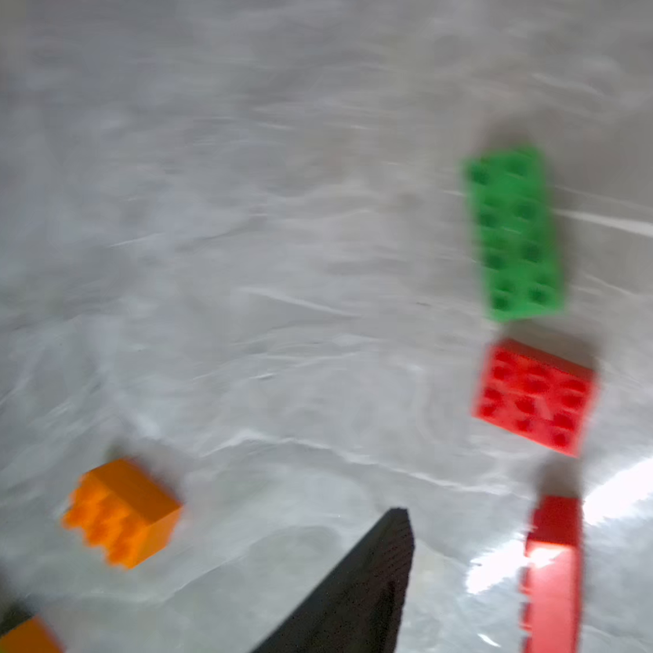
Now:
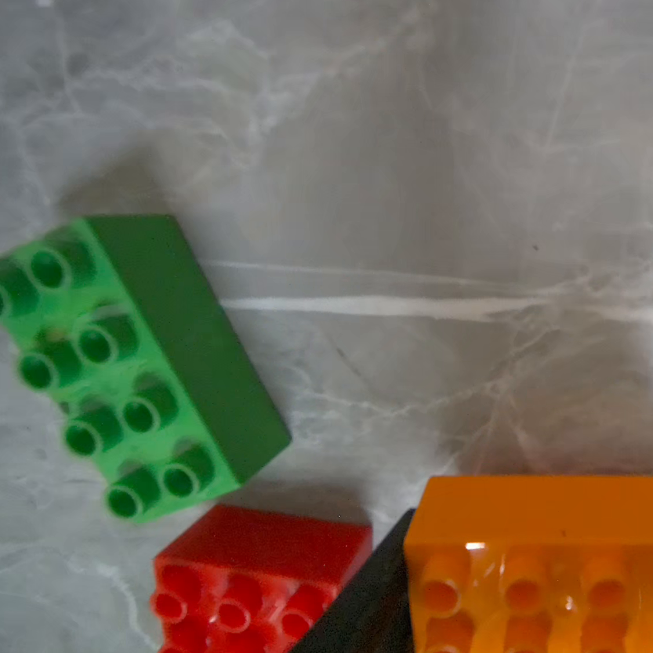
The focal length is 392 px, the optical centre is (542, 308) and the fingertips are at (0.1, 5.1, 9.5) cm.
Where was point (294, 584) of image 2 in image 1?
[560, 380]
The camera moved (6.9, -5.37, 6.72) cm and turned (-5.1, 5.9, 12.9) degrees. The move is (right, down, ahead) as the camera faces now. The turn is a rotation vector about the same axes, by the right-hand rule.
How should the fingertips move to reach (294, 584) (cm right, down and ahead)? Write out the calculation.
In image 1: (560, 380)
Lens distortion: small
Without the rotation = (560, 380) rotated by (5.1, -5.9, -12.9) degrees = (531, 343)
Parallax in y = 343 − 584 = -241 px
Pixels from centre = 343 − 308 = 35 px
Depth = (focal length × move down − pixels from centre × move ahead) ÷ parallax = (392 × (-5.37) − 35 × 6.72) ÷ (-241) = (-2105.04 − 235.2) ÷ (-241) = -2340.24 ÷ (-241) = 9.7 cm
Right of the camera ≈ -6.2 cm
Down from the camera ≈ 6.4 cm
Offset = (right, down, depth) − fingertips = (-6.2, 6.4, 9.7) − (0.1, 5.1, 9.5) = (-6.3, 1.3, 0.2) cm
Between the fingers? no
